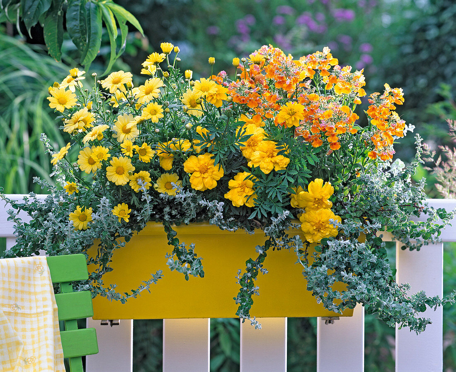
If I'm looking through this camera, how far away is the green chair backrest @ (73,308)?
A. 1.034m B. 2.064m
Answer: A
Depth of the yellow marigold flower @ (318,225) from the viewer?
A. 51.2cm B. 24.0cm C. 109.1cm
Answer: C
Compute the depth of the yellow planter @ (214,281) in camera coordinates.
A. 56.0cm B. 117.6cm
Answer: B
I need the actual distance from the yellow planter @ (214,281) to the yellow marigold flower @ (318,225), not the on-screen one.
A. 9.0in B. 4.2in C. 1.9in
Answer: A
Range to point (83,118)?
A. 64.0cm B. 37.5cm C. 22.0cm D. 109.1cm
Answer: D
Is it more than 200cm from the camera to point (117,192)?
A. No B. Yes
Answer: A
